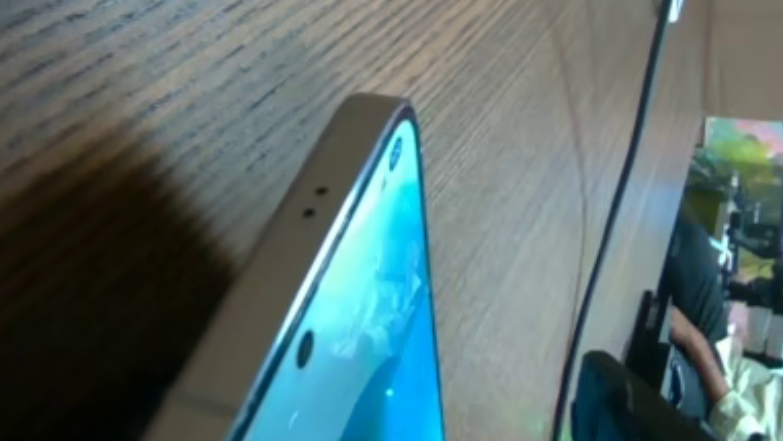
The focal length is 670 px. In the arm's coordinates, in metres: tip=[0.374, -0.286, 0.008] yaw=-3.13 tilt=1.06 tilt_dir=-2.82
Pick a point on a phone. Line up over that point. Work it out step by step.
Phone: pixel (296, 429)
Spot straight below the gripper: (398, 386)
Gap right in the image ~ -0.029 m
Gap up in the image ~ 0.010 m (as if seen from straight overhead; perspective puts the point's pixel below the landing spot)
Image right, in the arm's axes = (cos(yaw), sin(yaw)) = (cos(-3.13), sin(-3.13)) = (-1.000, -0.012)
Image up, in the arm's axes = (-sin(yaw), cos(yaw)) = (0.012, -1.000)
Move = gap right * image right + gap up * image up = -0.029 * (-1.000, -0.012) + 0.010 * (0.012, -1.000) = (0.029, -0.010) m
Goal = tip + move = (0.374, -0.286) + (0.029, -0.010) = (0.403, -0.296) m
Length of the move = sqrt(0.029**2 + (-0.010)**2) = 0.031 m
Already lined up (within 0.02 m)? 0.031 >= 0.02, so no
